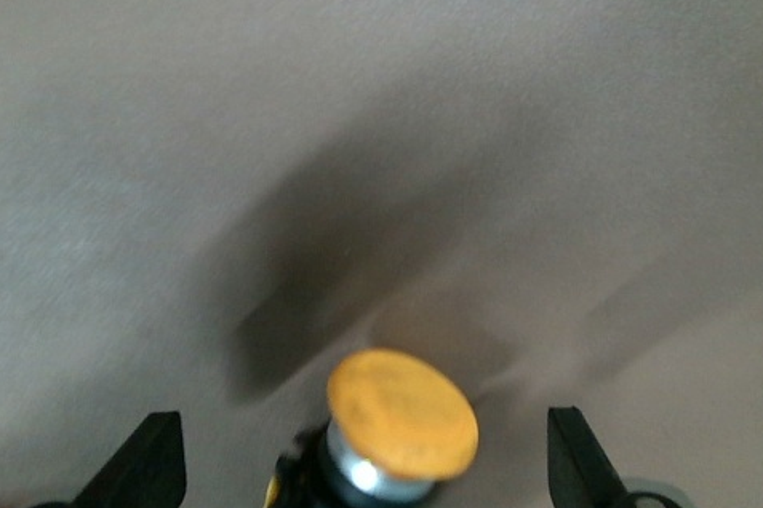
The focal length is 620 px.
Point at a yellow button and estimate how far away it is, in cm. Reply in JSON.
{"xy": [405, 417], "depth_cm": 14.4}
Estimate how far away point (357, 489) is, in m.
0.146
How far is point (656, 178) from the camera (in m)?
0.155
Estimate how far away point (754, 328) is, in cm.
16.7
